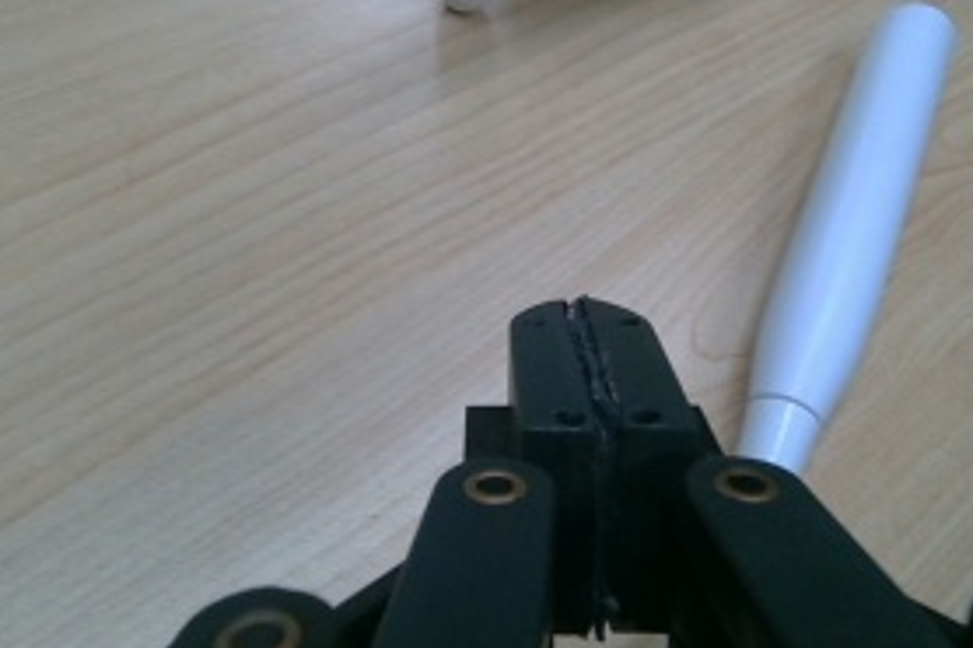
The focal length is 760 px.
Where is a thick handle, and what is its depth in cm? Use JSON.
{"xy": [855, 236], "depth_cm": 18.0}
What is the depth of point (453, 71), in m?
0.22
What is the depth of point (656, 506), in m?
0.08
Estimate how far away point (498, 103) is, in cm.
21.8
